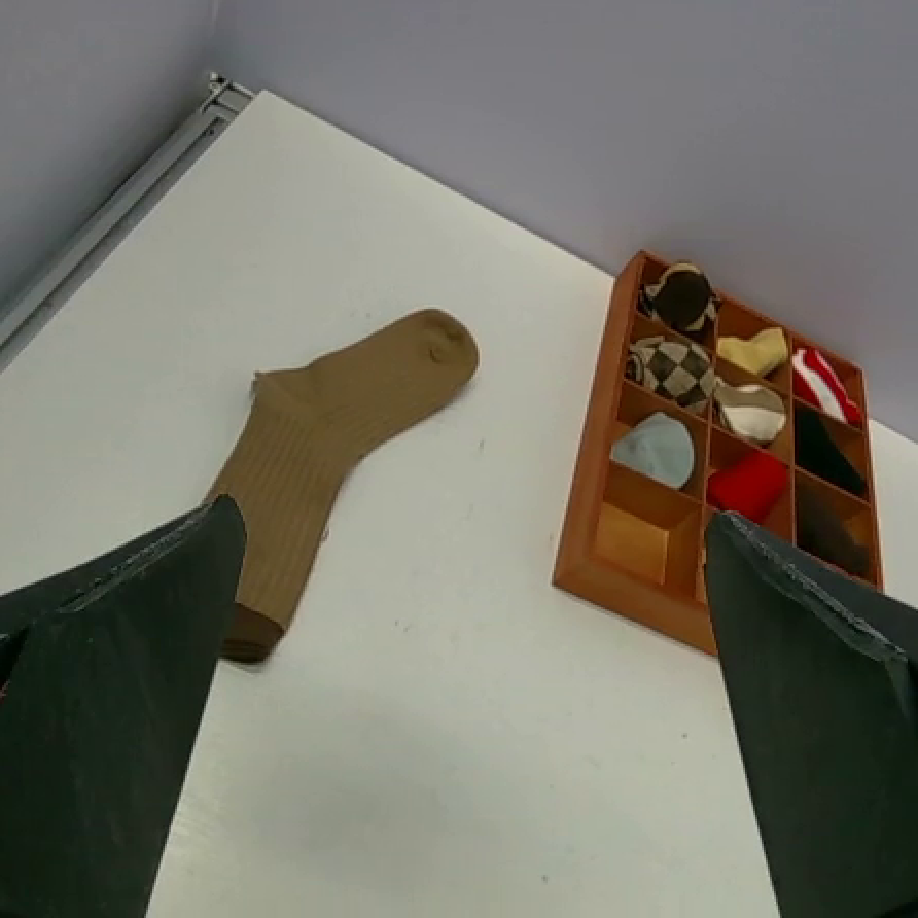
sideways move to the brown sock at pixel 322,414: left: 12.3 cm
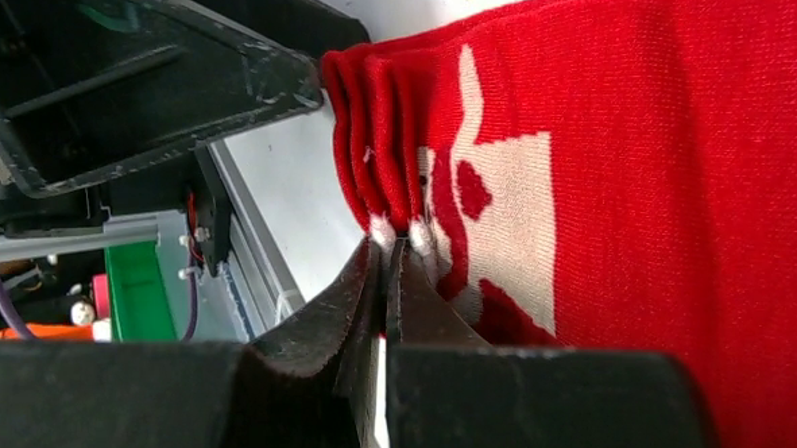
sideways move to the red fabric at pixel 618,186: right: 4.1 cm
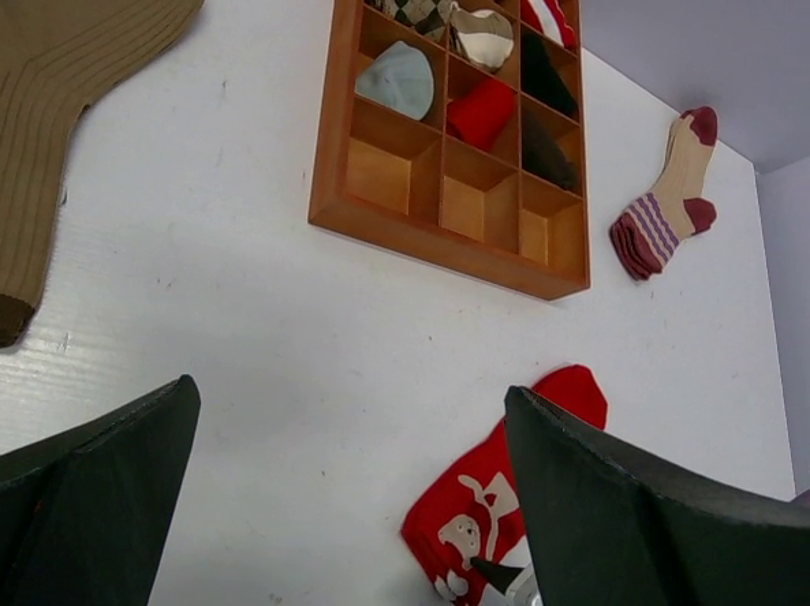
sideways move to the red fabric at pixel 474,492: right: 8.7 cm
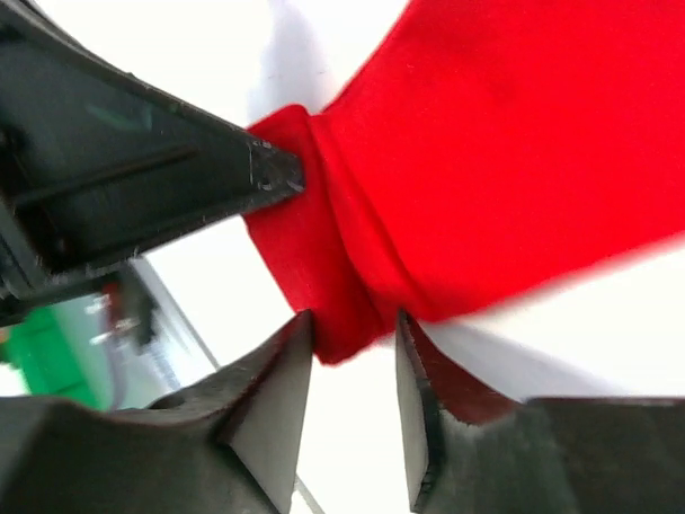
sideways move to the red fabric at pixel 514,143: right: 4.0 cm
